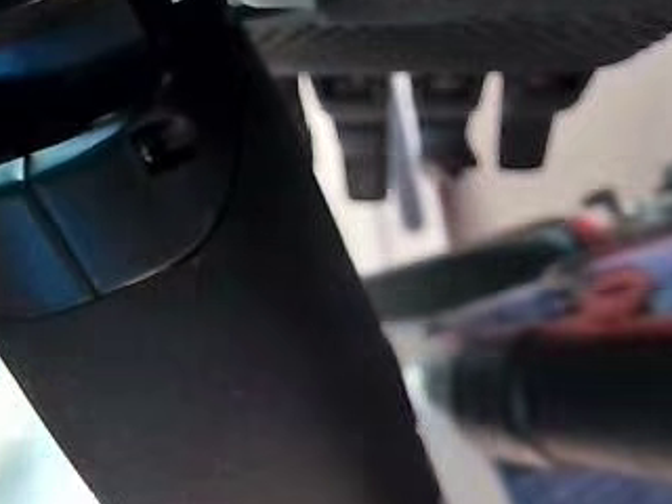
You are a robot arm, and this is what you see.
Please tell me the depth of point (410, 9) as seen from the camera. ~0.063 metres
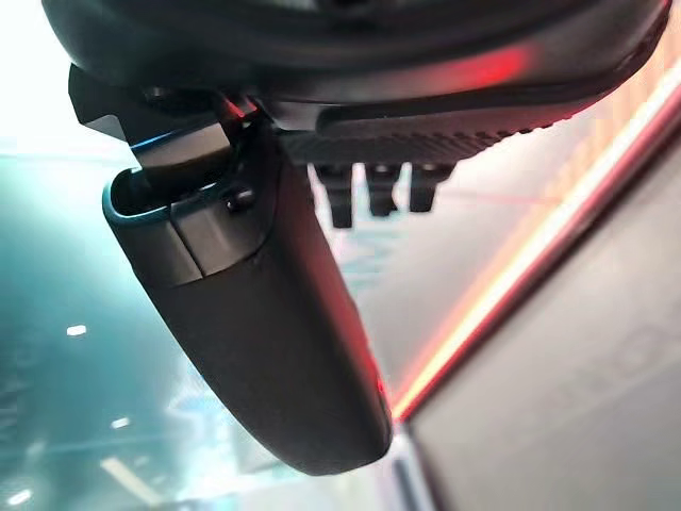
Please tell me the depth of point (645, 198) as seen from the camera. ~0.626 metres
